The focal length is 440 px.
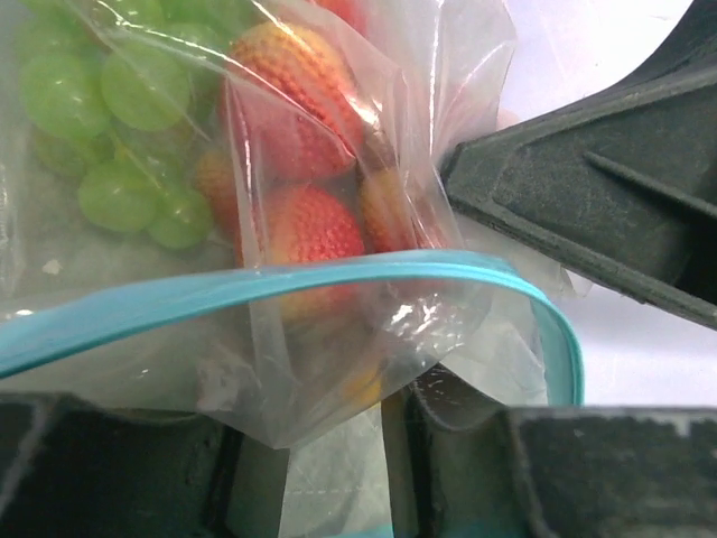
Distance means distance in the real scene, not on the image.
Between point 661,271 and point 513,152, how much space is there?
0.164 feet

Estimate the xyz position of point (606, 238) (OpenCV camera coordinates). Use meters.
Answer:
(0.061, -0.008, 0.107)

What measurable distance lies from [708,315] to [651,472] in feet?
0.320

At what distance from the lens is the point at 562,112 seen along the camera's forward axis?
4.03 inches

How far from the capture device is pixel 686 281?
0.111m

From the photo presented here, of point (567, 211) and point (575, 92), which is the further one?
point (575, 92)

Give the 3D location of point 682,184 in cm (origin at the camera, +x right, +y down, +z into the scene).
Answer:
(7.8, -2.1, 10.4)

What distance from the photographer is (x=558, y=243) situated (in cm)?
10.4

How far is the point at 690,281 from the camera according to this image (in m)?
0.111

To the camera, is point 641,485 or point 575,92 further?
point 575,92

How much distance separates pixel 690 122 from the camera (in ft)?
0.336

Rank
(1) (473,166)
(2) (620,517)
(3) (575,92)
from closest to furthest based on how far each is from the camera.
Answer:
1. (2) (620,517)
2. (1) (473,166)
3. (3) (575,92)

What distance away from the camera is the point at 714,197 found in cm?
10.4

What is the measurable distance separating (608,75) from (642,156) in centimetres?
34.3

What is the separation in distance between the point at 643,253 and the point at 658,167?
2.1 cm

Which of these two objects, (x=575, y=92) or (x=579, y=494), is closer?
(x=579, y=494)

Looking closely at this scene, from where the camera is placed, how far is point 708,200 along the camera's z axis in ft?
0.341

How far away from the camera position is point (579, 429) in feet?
0.114

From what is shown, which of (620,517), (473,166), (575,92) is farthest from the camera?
(575,92)

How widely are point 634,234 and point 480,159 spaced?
4.4 cm

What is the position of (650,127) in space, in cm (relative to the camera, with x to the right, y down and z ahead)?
(6.9, -3.4, 10.2)

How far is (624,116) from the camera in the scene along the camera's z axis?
101 mm
